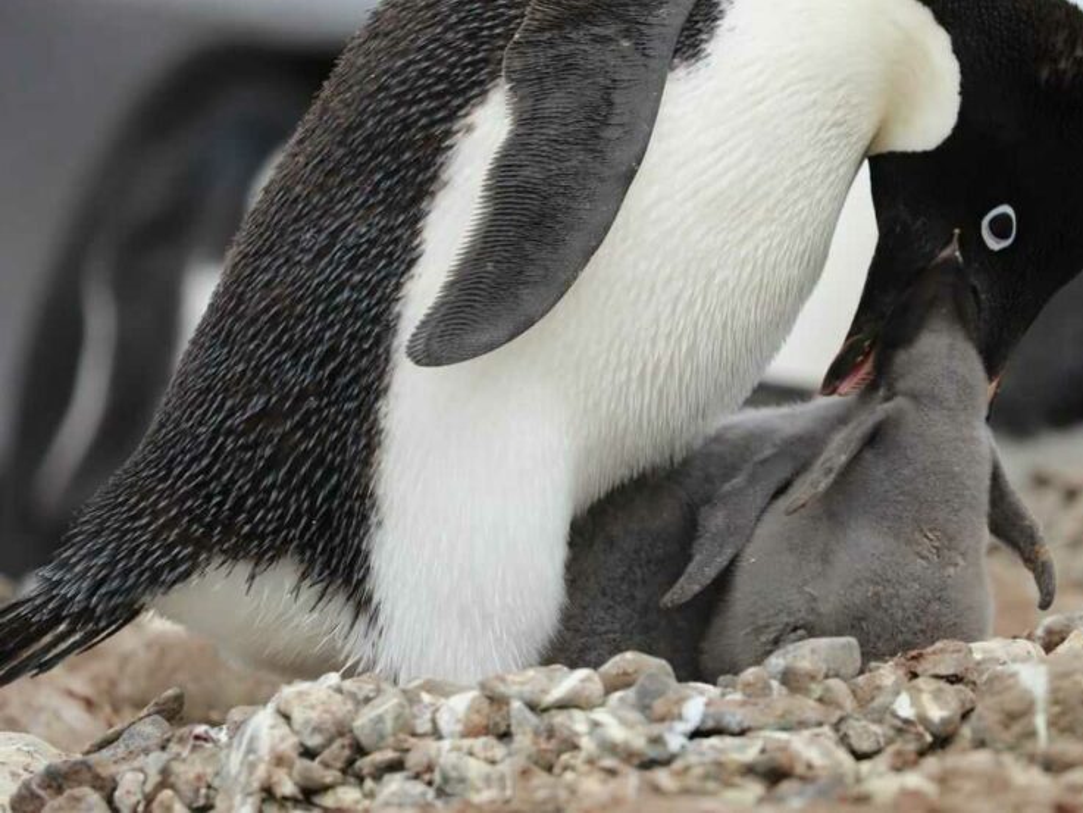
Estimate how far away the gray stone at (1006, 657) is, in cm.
834.5
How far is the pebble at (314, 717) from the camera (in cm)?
831.9
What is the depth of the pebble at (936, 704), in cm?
829.2
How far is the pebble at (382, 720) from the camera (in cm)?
831.6
